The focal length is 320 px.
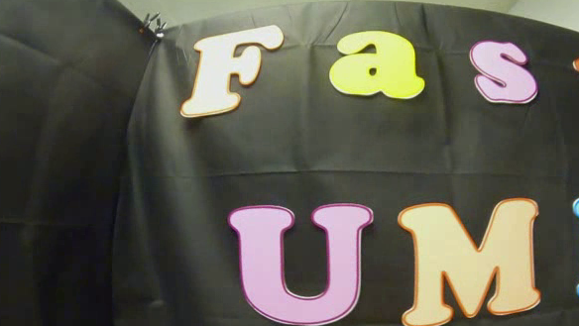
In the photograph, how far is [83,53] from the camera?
23.10 inches

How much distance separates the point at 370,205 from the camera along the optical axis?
23.70 inches

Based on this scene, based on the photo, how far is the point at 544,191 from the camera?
529 mm

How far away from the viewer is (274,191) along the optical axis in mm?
650

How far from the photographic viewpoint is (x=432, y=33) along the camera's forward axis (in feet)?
2.27

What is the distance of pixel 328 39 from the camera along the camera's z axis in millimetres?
742

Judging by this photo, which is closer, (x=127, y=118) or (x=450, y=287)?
(x=450, y=287)

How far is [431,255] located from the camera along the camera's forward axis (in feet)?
1.80

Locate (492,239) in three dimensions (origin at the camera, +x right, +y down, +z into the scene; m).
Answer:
(0.419, 0.162, 0.531)

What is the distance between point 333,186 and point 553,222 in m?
0.52

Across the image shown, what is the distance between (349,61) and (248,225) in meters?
0.48

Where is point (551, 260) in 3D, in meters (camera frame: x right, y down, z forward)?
(0.577, 0.211, 0.479)

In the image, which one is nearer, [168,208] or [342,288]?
[342,288]

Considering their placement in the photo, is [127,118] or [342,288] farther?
[127,118]

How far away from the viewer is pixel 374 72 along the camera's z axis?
0.69 metres

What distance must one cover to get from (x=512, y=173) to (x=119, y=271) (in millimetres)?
959

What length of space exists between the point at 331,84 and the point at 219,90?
0.27m

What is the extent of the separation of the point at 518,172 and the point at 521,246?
18.4cm

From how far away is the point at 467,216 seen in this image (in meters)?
0.56

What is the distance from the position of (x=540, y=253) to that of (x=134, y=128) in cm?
105.9

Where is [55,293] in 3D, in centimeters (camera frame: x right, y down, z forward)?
(-49.1, 26.3, 45.3)
